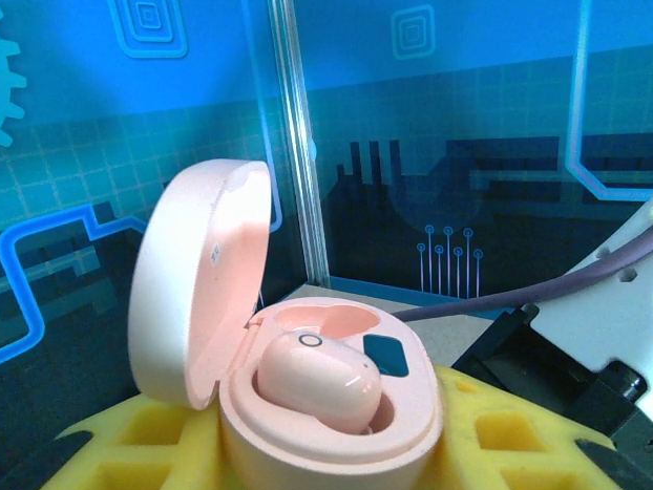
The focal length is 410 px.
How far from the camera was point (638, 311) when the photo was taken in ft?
0.455

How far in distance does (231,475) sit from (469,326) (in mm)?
669

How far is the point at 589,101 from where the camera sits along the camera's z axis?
567 millimetres

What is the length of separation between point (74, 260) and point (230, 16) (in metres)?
0.482

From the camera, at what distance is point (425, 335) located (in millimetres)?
675

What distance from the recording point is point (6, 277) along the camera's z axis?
1.581 feet

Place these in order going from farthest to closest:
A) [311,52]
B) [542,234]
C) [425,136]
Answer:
1. [311,52]
2. [425,136]
3. [542,234]

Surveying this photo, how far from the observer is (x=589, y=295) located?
0.509 feet

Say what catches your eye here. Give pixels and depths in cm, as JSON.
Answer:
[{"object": "matching pebble-smooth pink earbud", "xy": [318, 381], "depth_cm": 6.9}]

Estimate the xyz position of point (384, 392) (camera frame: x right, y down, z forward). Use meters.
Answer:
(0.010, 0.027, 0.074)

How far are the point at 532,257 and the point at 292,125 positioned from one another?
0.517 meters

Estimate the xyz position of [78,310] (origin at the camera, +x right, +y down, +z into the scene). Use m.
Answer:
(-0.339, 0.089, 0.552)

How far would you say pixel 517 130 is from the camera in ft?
2.071

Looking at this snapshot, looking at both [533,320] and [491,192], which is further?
[491,192]

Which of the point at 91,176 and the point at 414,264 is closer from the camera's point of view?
the point at 91,176

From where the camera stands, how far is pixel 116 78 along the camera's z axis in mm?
561

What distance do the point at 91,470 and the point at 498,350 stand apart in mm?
157

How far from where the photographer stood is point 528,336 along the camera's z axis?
0.167 metres
